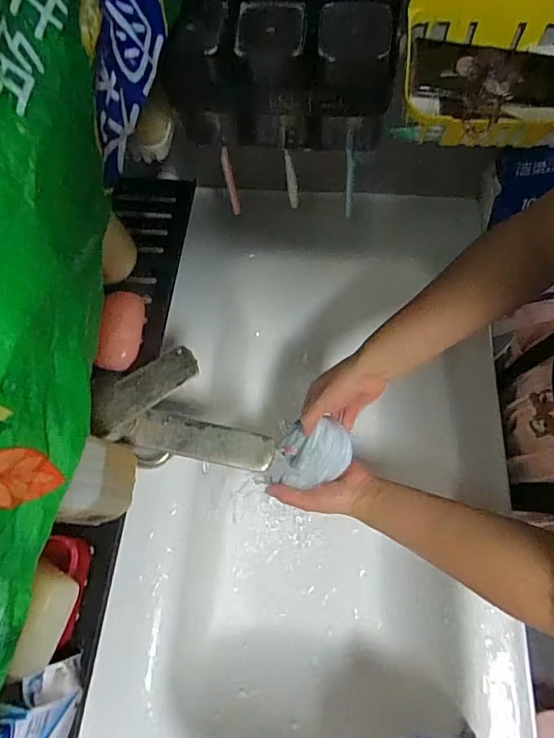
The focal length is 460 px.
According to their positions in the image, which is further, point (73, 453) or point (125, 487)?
point (125, 487)

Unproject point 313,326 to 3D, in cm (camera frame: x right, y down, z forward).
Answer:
(6.1, -7.2, 74.2)

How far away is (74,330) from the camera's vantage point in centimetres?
23.1

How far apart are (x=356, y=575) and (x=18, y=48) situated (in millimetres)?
655

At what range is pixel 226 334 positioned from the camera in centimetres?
73.1

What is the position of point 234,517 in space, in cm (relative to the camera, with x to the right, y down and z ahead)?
(-5.9, 20.9, 67.7)

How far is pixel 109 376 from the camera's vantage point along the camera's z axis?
448mm

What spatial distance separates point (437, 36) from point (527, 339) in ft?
1.205

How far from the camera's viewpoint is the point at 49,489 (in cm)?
22.4

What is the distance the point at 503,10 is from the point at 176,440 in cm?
53.4

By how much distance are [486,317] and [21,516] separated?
40.5 centimetres

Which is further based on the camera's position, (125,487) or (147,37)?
(125,487)

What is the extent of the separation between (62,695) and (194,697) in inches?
9.71

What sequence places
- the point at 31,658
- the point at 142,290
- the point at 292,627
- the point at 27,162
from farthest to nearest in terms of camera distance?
the point at 292,627 > the point at 142,290 > the point at 31,658 > the point at 27,162

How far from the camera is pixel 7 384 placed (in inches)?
7.66

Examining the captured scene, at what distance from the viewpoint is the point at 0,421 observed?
0.194 metres

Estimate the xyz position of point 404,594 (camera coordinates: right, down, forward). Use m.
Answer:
(0.173, 0.299, 0.624)

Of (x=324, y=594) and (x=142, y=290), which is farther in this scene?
(x=324, y=594)

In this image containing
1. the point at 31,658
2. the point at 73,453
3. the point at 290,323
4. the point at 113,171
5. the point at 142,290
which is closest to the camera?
the point at 73,453

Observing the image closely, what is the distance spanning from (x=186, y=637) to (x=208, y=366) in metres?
0.360

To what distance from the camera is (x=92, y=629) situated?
1.330ft

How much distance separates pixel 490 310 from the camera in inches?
16.91

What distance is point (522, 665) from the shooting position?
0.470 meters
